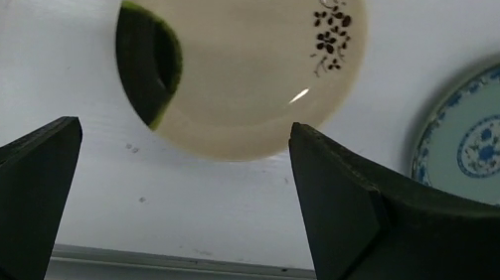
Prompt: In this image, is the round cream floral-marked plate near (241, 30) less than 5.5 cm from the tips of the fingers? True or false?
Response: False

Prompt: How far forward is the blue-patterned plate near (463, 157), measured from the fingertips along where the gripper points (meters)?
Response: Around 0.066 m to go.

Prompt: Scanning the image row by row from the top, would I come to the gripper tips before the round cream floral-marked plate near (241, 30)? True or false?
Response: False.

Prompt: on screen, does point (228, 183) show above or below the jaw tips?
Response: In the frame, point (228, 183) is below the jaw tips.

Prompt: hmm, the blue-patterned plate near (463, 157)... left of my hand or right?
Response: Hmm, right.

